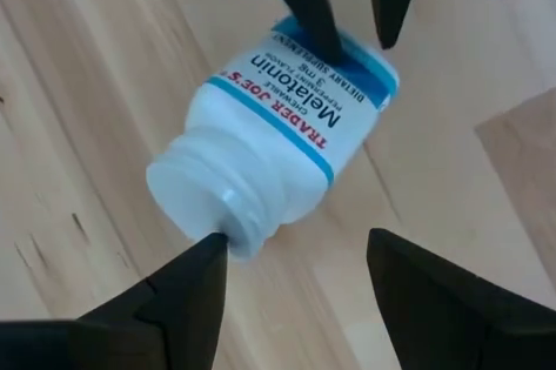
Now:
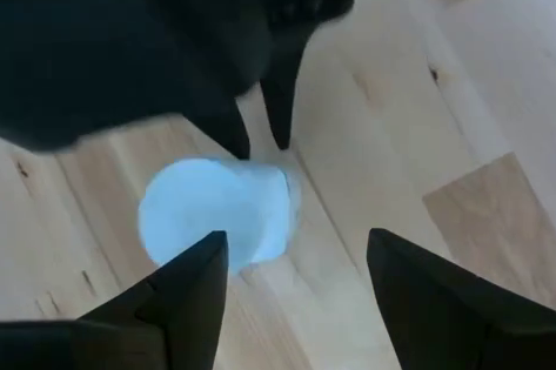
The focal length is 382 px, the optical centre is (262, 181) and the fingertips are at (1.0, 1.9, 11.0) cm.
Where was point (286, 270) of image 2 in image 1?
[318, 219]
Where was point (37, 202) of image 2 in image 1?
[15, 131]
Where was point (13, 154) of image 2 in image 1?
out of view
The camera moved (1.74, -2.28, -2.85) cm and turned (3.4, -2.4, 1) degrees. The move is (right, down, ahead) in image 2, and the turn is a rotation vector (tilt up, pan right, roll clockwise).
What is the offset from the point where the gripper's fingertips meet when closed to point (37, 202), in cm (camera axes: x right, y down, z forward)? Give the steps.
Match in image 1: (15, 131)
Lens distortion: small
Corrected for the turn = (15, 131) rotated by (-3.4, 2.4, -1) degrees = (38, 159)
Disparity in y = 159 - 202 = -43 px
Pixels from centre = 159 - 181 = -22 px
Depth = (focal length * move down - pixels from centre * move ahead) / disparity = (382 * (-2.28) - (-22) * (-2.85)) / (-43) = (-870.96 - 62.7) / (-43) = -933.66 / (-43) = 21.7 cm
Right of the camera = (x - centre x) * depth / focal length = (37 - 262) * 21.7 / 382 = -12.8 cm
Down from the camera = (y - centre y) * depth / focal length = (202 - 181) * 21.7 / 382 = 1.2 cm
From the fingertips = (right, down, depth) - fingertips = (-12.8, 1.2, 21.7) - (1.0, 1.9, 11.0) = (-13.8, -0.7, 10.7) cm
Between the fingers? no
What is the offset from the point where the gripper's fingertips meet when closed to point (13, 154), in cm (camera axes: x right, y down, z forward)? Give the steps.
Match in image 1: out of view, so can't triangulate
Depth ≈ 22.4 cm
Right of the camera ≈ -14.8 cm
Down from the camera ≈ -1.6 cm
From the fingertips = (right, down, depth) - fingertips = (-14.8, -1.6, 22.4) - (1.0, 1.9, 11.0) = (-15.8, -3.5, 11.4) cm
Between the fingers? no
